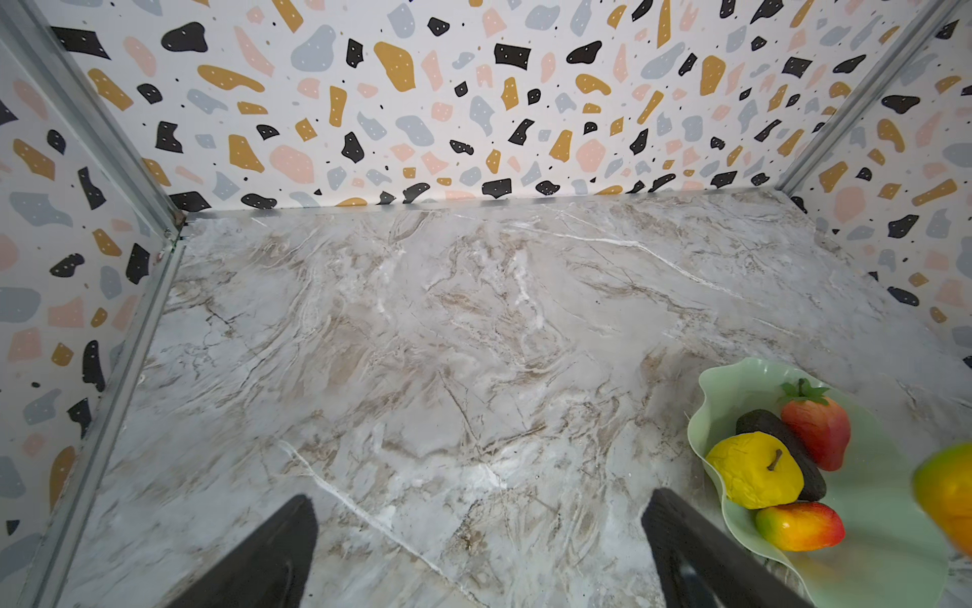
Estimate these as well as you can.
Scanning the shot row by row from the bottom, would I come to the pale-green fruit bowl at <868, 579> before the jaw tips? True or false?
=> true
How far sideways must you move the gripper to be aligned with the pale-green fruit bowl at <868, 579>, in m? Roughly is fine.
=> right: 0.34 m
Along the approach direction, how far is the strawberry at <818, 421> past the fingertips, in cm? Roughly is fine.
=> 20 cm
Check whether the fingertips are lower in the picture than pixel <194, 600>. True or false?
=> false
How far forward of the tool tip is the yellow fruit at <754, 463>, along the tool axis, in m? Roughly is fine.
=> 0.17 m
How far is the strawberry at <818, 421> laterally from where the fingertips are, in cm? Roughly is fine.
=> right: 35 cm
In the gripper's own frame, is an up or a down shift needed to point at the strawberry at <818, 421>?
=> down
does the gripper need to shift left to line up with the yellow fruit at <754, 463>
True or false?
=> false
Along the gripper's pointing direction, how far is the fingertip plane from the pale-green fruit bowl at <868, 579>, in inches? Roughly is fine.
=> 4 in
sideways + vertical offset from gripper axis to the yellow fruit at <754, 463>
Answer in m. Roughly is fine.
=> right: 0.26 m, then down: 0.17 m
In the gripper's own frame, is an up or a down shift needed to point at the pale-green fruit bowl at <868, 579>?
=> down
